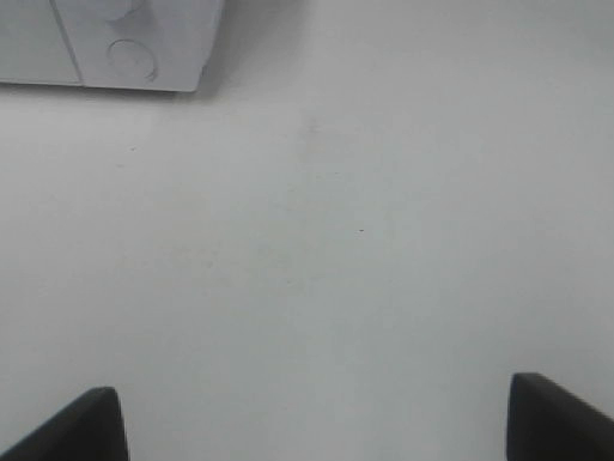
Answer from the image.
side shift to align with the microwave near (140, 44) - left by 4.5 inches
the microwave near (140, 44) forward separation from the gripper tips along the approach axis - 14.8 inches
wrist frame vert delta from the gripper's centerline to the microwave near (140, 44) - up by 2.6 inches
